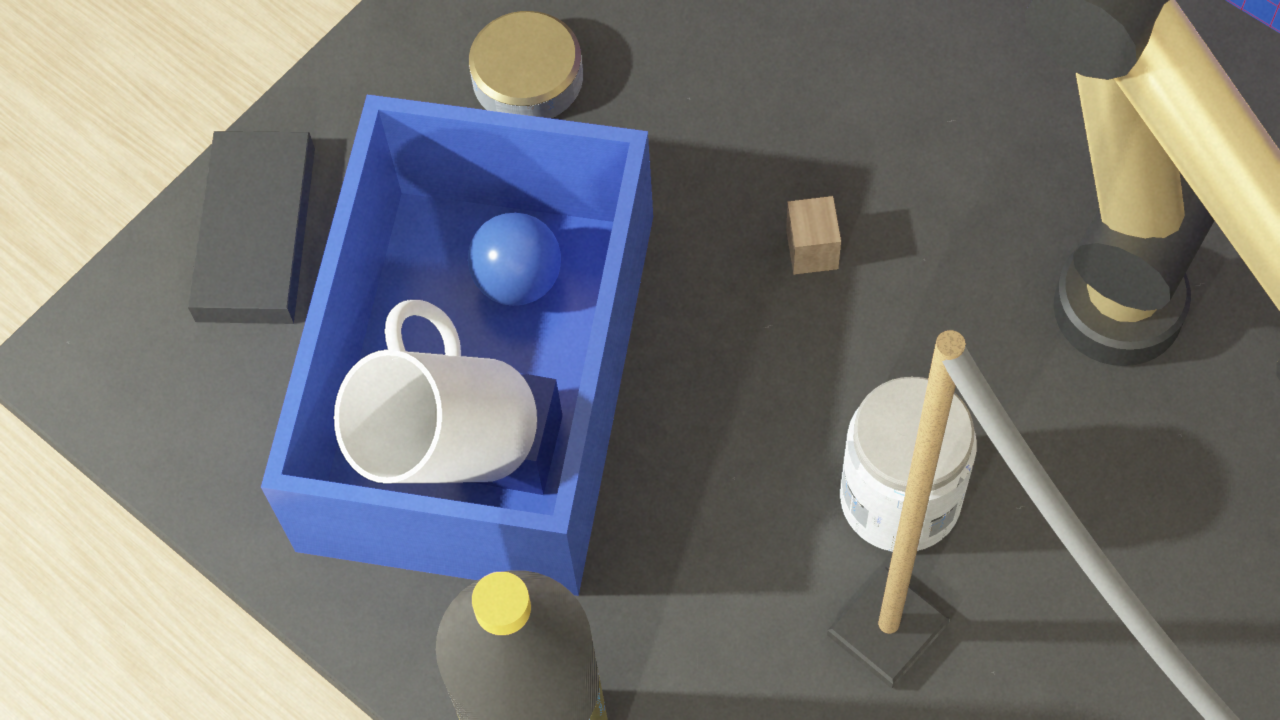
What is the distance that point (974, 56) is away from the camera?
161.3 centimetres

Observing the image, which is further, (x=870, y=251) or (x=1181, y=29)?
(x=870, y=251)

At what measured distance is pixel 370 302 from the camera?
1.529 meters

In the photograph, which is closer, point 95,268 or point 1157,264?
point 1157,264

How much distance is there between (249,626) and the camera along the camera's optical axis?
232.9cm

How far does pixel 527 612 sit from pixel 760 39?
2.151 ft

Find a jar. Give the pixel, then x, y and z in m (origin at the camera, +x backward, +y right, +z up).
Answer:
(890, 460), at (-1.344, 0.160, -0.064)

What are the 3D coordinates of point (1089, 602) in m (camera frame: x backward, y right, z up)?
(-1.424, 0.304, -0.164)

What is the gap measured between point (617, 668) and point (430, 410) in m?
0.214

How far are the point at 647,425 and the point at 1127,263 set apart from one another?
35.1cm

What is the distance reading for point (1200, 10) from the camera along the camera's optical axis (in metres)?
1.624

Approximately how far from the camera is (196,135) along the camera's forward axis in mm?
2605

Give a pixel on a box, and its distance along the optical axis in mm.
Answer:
(252,227), 1543 mm

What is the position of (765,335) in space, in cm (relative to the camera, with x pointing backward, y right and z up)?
(-151.8, 9.0, 1.8)

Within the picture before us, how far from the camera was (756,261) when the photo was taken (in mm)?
1545

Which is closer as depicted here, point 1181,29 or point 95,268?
point 1181,29

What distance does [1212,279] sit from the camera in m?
1.524

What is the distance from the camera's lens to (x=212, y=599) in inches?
92.28

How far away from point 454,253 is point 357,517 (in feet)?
0.854
